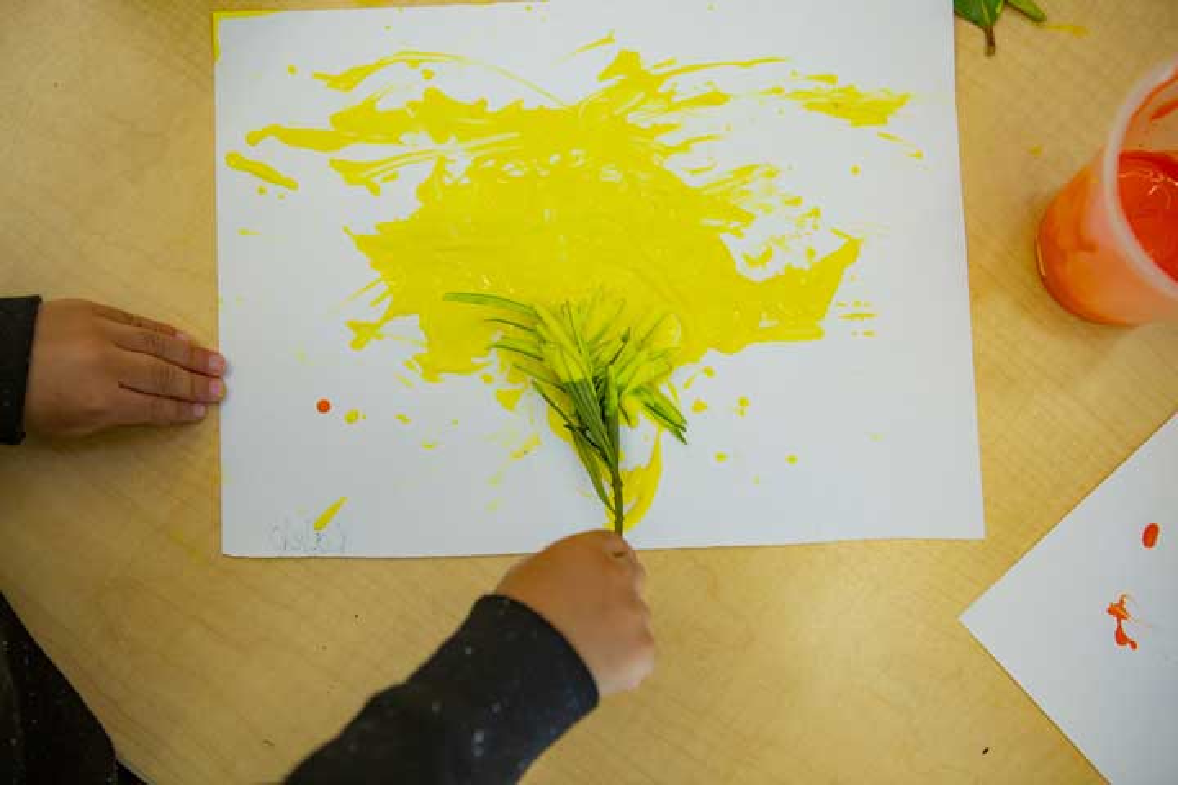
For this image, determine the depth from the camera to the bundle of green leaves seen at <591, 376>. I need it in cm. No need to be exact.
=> 59 cm
